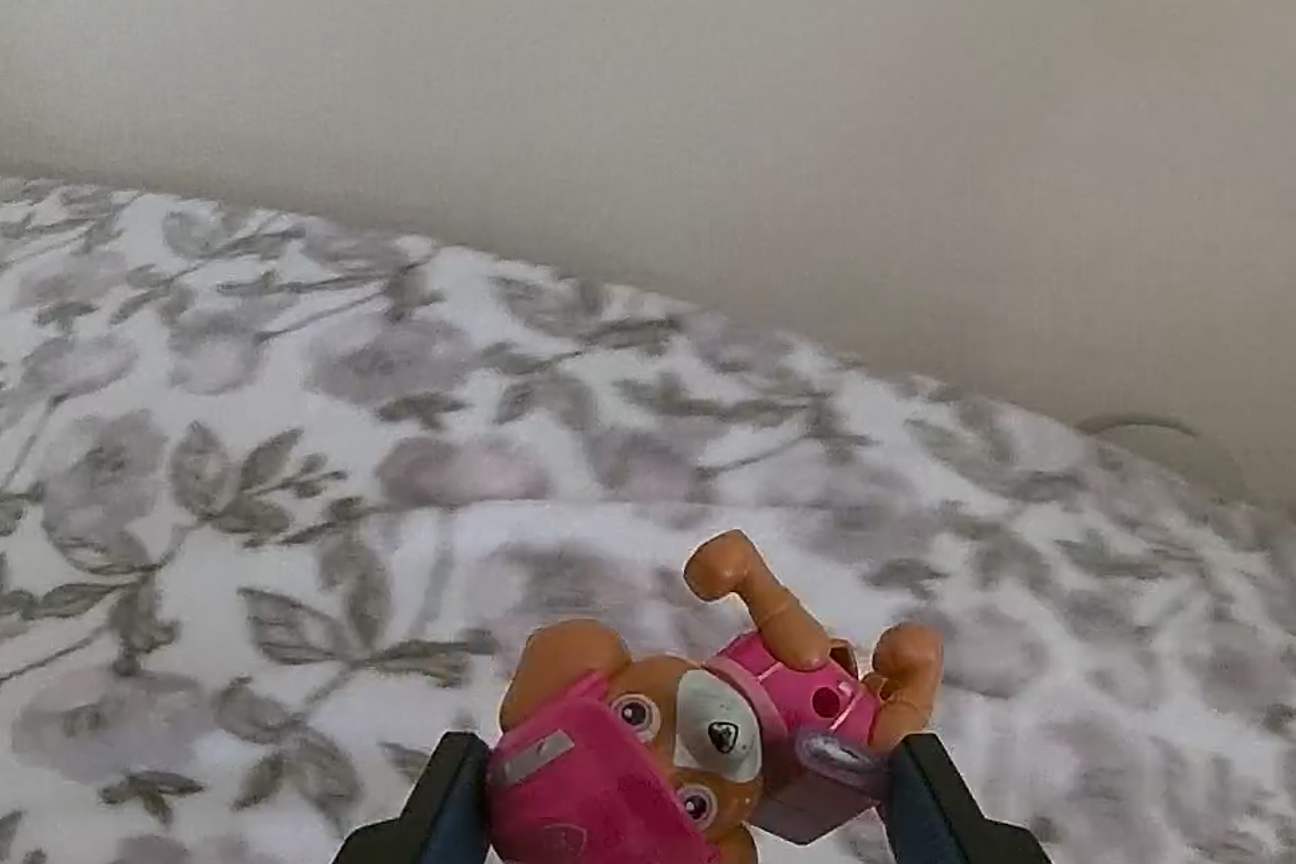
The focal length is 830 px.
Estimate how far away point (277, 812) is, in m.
0.224
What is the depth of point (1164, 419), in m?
0.425
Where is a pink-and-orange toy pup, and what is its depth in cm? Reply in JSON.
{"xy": [631, 782], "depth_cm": 10.1}
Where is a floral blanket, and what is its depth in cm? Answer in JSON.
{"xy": [81, 553], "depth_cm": 25.8}
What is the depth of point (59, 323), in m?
0.321
